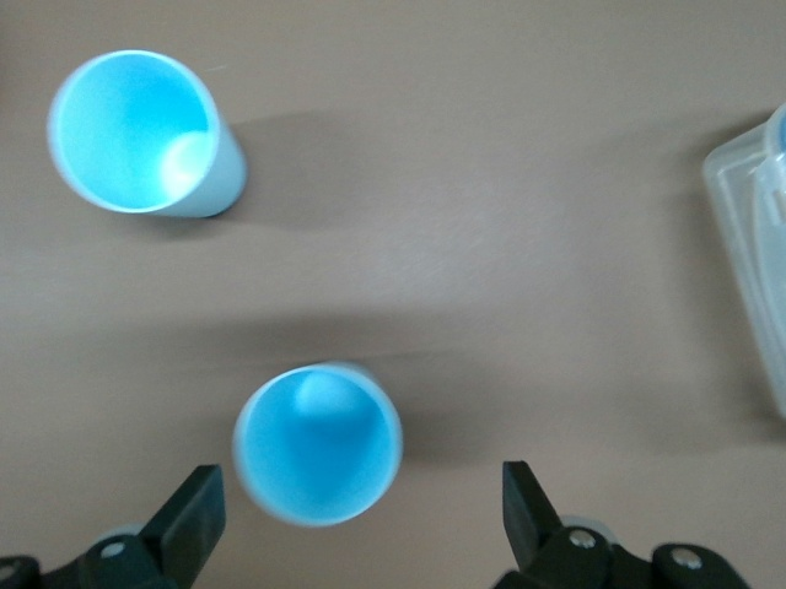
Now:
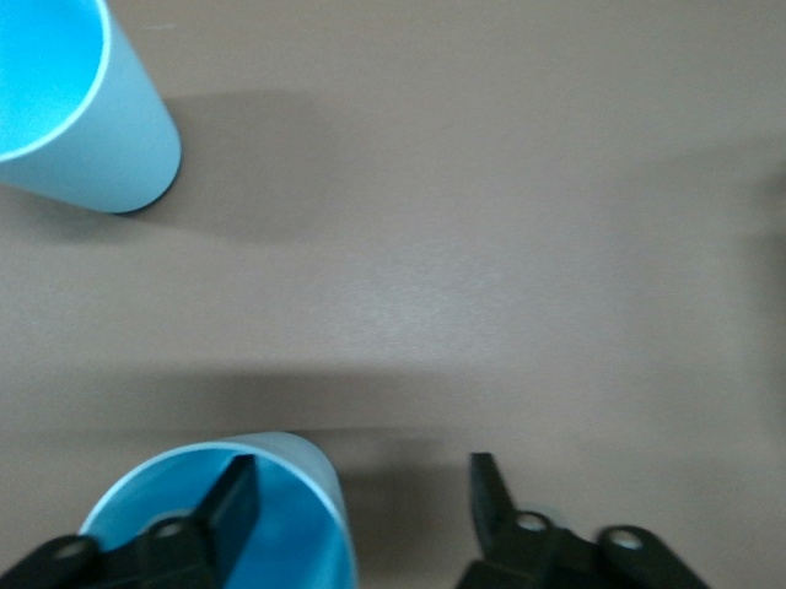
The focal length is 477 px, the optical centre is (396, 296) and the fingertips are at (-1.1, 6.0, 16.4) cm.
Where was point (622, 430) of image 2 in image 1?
[574, 346]
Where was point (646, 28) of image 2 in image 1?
[592, 33]
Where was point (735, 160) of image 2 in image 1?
[662, 136]
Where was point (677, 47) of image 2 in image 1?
[616, 47]
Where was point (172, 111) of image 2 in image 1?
[235, 135]
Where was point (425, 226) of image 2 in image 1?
[427, 208]
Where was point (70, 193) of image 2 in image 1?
[185, 212]
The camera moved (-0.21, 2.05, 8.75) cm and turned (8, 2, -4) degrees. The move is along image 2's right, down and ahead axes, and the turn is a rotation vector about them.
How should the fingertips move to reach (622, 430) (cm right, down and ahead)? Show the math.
In image 1: (574, 346)
Lens distortion: small
Without the rotation = (574, 346) rotated by (-8, -2, 4) degrees = (553, 426)
Disparity in x = 553 - 622 = -69 px
Pixels from centre = 553 - 396 = 157 px
Depth = (focal length * move right - pixels from centre * move ahead) / disparity = (477 * (-0.21) - 157 * 8.75) / (-69) = (-100.17 - 1373.75) / (-69) = -1473.92 / (-69) = 21.4 cm
Right of the camera = (x - centre x) * depth / focal length = (622 - 396) * 21.4 / 477 = 10.1 cm
Down from the camera = (y - centre y) * depth / focal length = (430 - 296) * 21.4 / 477 = 6.0 cm
From the fingertips = (right, down, depth) - fingertips = (10.1, 6.0, 21.4) - (-1.1, 6.0, 16.4) = (11.2, 0.0, 5.0) cm
Between the fingers? no
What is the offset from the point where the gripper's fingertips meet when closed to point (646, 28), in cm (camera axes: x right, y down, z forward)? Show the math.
In image 1: (592, 33)
Lens distortion: small
Without the rotation = (592, 33) rotated by (-8, -2, 4) degrees = (576, 129)
Disparity in y = 129 - 28 = 101 px
Pixels from centre = 129 - 296 = -167 px
Depth = (focal length * move down - pixels from centre * move ahead) / disparity = (477 * 2.05 - (-167) * 8.75) / 101 = (977.85 - (-1461.25)) / 101 = 2439.1 / 101 = 24.1 cm
Right of the camera ~ 12.8 cm
Down from the camera ~ -13.7 cm
From the fingertips = (right, down, depth) - fingertips = (12.8, -13.7, 24.1) - (-1.1, 6.0, 16.4) = (13.9, -19.7, 7.7) cm
Between the fingers? no
